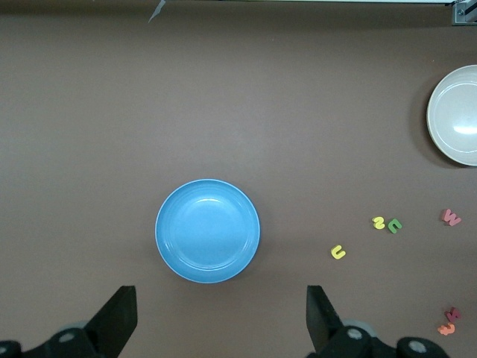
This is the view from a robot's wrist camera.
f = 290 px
How far the fingers are from the blue plate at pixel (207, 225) in inches? No need to be exact. Answer in a sentence.

Measured from the fingertips, the blue plate is 16 inches away.

